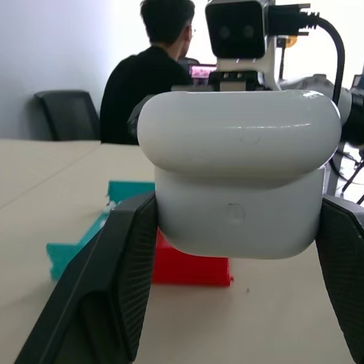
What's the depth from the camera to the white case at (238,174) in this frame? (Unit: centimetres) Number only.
8.1

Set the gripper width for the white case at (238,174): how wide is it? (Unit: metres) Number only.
0.049

